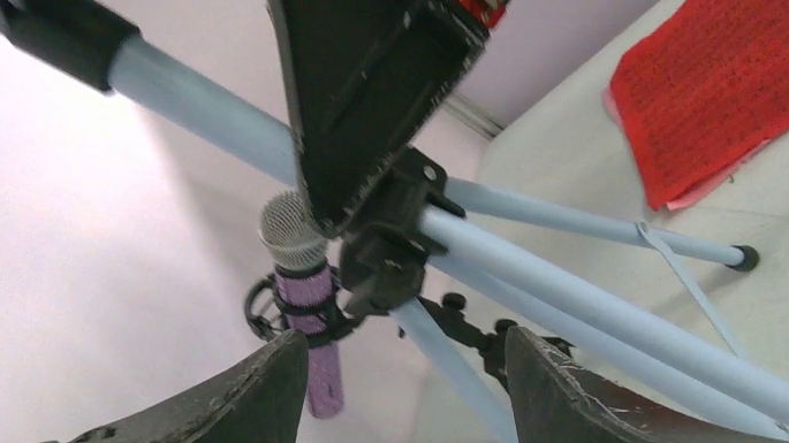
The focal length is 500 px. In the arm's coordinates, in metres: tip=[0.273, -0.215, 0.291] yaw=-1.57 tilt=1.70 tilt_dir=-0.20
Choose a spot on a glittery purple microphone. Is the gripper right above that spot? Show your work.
Glittery purple microphone: at (294, 242)
Spot straight below the gripper: below the image
Offset right in the image ≈ -0.106 m
Offset up in the image ≈ 0.176 m
Image right, in the arm's axes = (cos(yaw), sin(yaw)) = (cos(-1.57), sin(-1.57)) = (0.001, -1.000)
Image up, in the arm's axes = (-sin(yaw), cos(yaw)) = (1.000, 0.001)
Move = offset right * image right + offset up * image up = -0.106 * (0.001, -1.000) + 0.176 * (1.000, 0.001) = (0.176, 0.106) m
Target = tip + move = (0.273, -0.215) + (0.176, 0.106) = (0.449, -0.109) m
Distance to move = sqrt(0.176^2 + 0.106^2) = 0.205 m
Lined up (within 0.02 m)? 0.205 >= 0.02, so no
